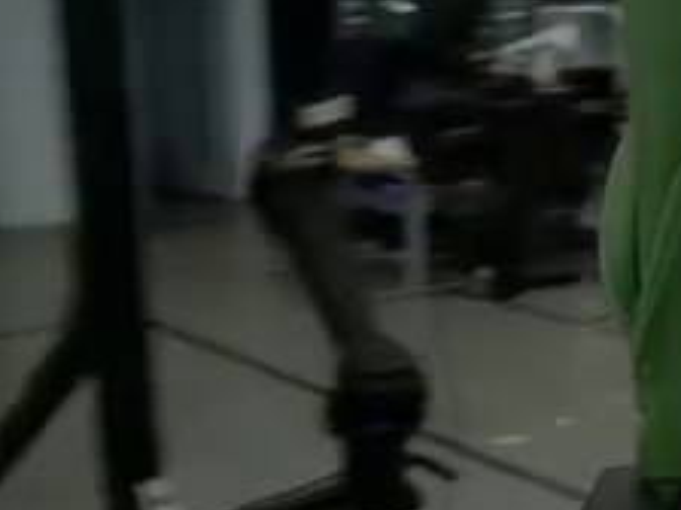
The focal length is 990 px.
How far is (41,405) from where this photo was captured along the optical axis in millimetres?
756

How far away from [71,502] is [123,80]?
8.785ft

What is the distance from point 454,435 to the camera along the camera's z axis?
3442mm

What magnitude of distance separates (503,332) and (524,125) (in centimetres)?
410.8

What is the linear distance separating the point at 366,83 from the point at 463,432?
9.144 ft

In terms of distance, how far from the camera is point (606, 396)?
376.4 centimetres

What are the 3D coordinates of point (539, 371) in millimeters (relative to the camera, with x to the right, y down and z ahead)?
(841, 494, 4122)

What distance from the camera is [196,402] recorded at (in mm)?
4005

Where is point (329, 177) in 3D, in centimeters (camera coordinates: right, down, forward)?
(-0.6, -7.8, 105.2)

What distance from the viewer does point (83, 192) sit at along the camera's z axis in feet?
2.457

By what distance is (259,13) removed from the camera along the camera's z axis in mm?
6378

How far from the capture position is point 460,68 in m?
0.748

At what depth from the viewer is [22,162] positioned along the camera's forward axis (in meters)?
6.491

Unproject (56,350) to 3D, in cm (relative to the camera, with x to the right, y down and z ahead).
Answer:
(-19.3, 7.0, 75.8)

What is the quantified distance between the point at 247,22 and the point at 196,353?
8.271ft

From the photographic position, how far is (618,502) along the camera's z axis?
91mm
